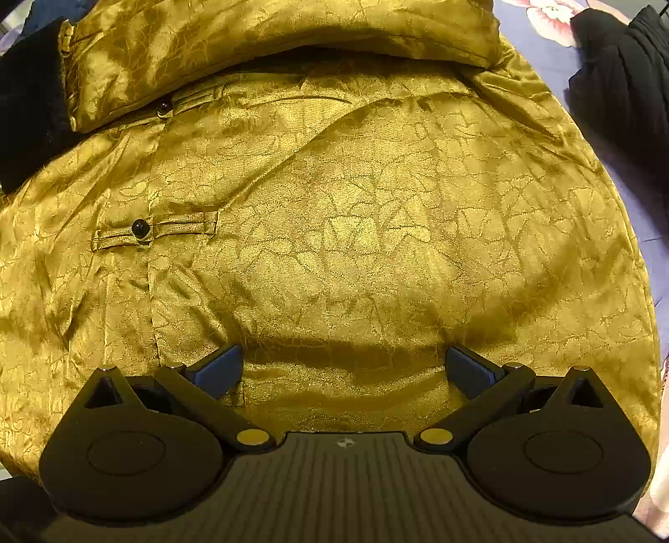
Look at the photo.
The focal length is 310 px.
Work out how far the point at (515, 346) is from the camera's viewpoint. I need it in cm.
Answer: The point at (515, 346) sits about 16.1 centimetres away.
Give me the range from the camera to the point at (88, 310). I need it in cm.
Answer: 16.7 centimetres, roughly.
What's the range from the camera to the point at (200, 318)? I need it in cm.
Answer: About 16.4 centimetres from the camera.
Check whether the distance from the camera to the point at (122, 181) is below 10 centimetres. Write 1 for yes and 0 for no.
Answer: 0
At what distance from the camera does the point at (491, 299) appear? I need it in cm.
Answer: I'd estimate 16.3 centimetres.
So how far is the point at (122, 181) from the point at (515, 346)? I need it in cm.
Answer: The distance is about 28.5 centimetres.
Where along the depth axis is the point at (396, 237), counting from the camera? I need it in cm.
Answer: 17.1 centimetres or so.
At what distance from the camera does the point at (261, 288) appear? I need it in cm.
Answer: Around 16.3 centimetres.
